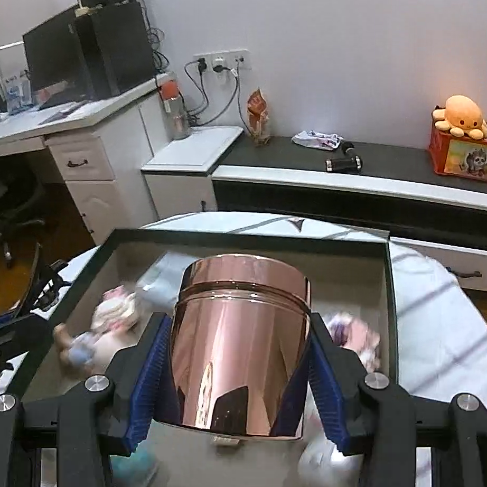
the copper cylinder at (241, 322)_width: 4.1 cm
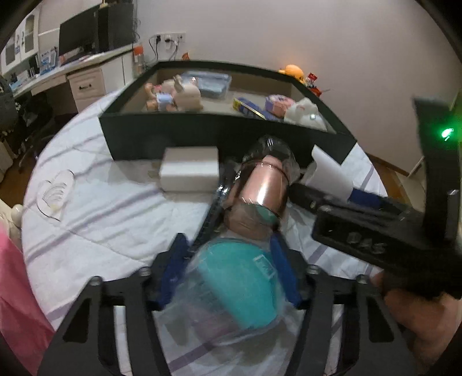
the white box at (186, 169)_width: 5.0 cm
